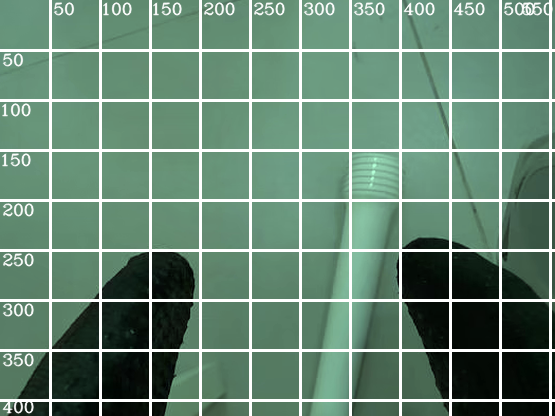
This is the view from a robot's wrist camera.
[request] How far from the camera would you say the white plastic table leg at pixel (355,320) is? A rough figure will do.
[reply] 16 inches
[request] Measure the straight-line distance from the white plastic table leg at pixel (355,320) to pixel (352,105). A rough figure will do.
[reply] 9 inches
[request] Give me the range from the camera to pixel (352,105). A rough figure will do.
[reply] 18 inches
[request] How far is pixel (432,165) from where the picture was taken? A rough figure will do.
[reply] 17 inches
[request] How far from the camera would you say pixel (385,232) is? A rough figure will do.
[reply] 16 inches
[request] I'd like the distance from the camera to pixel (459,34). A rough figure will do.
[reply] 18 inches
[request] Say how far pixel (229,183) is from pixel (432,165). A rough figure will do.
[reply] 8 inches
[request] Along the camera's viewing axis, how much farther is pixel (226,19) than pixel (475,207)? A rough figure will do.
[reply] 4 inches
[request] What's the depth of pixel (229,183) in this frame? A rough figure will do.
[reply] 19 inches
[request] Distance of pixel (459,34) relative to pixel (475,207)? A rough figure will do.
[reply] 7 inches
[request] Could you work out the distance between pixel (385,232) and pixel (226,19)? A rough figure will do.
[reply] 12 inches
